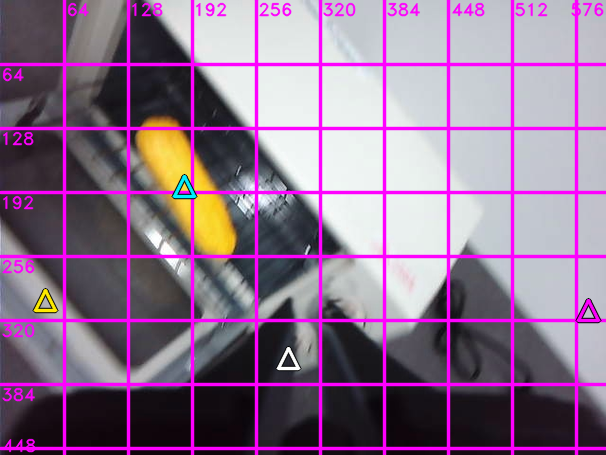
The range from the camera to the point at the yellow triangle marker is 0.325 metres.
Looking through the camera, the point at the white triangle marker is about 0.114 metres away.
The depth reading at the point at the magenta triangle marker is 0.742 metres.
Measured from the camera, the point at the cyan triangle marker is 0.362 metres away.
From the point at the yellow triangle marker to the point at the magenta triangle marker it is 0.804 metres.
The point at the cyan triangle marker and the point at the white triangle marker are 0.276 metres apart.
